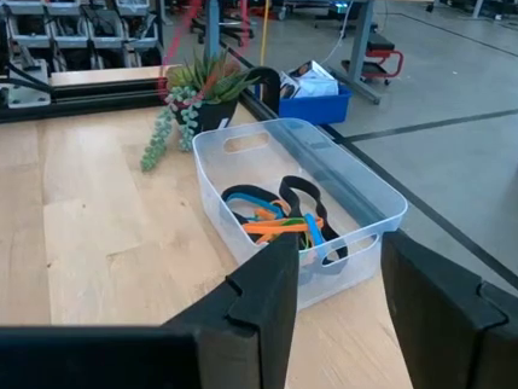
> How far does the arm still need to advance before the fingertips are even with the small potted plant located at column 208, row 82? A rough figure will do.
~425mm
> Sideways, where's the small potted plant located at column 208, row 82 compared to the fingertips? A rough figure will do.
132mm to the left
